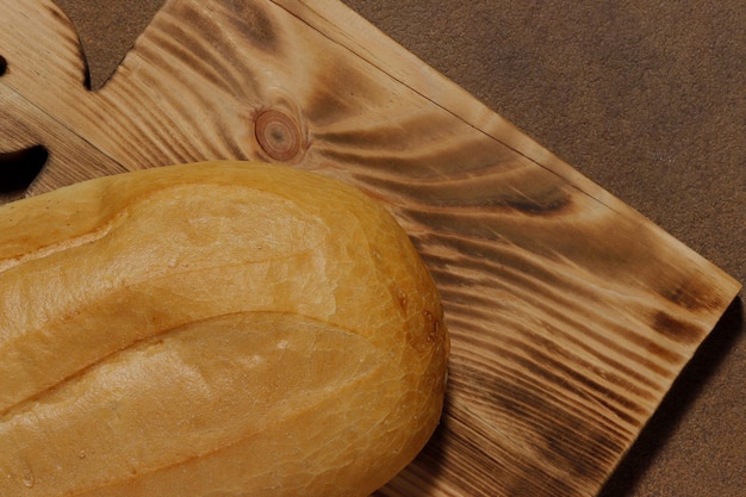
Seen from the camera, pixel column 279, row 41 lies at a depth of 0.371 m.
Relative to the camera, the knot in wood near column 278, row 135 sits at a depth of 0.372 m.
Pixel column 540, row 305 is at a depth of 0.373 m.
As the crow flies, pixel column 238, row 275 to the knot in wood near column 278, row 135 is 0.076 m.
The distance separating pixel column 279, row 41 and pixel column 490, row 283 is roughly 0.106 m.
